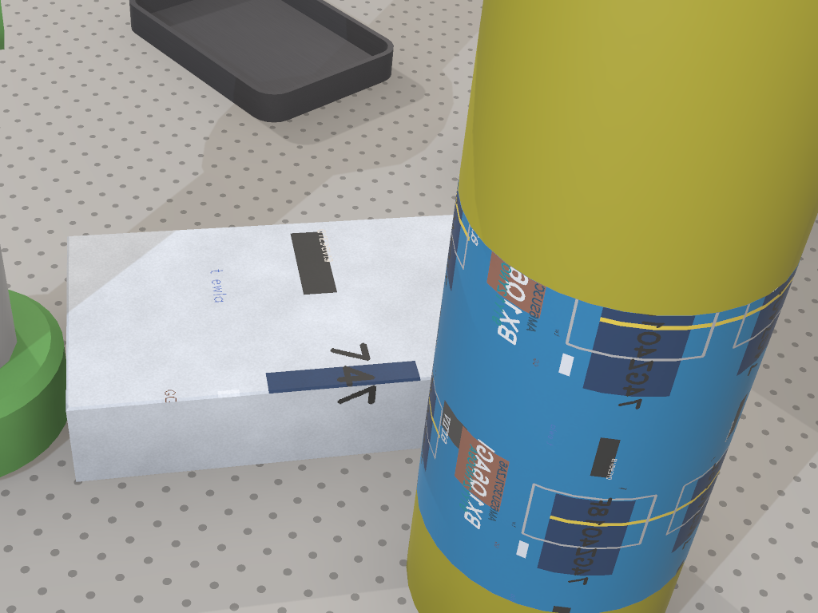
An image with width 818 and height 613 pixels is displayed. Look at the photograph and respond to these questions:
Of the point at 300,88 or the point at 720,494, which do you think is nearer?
the point at 720,494

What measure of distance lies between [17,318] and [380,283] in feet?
0.436

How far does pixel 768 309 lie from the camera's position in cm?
28.6

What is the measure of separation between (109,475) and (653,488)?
199 millimetres

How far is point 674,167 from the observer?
0.245 meters

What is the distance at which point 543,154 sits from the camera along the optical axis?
25.7 cm

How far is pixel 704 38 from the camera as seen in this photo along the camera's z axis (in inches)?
8.91

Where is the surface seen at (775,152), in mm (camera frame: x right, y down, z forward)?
(75, -32, 246)

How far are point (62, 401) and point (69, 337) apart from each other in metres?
0.024

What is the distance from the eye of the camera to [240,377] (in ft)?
1.351

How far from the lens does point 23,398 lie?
402 millimetres

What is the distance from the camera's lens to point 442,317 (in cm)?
32.5

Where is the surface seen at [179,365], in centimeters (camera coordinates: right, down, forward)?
(-7.9, 2.0, 41.4)

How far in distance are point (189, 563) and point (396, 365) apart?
0.097 metres

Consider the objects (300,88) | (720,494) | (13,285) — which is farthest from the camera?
(300,88)

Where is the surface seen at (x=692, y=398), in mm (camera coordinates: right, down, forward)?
(69, 23, 292)

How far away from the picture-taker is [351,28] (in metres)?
0.661

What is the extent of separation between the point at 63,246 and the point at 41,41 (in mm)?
182

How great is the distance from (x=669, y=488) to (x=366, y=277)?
0.579 feet

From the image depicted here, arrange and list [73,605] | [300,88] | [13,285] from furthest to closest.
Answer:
[300,88]
[13,285]
[73,605]

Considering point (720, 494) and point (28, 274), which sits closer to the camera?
point (720, 494)

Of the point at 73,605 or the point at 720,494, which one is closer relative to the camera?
the point at 73,605

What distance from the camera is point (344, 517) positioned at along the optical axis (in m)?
0.416
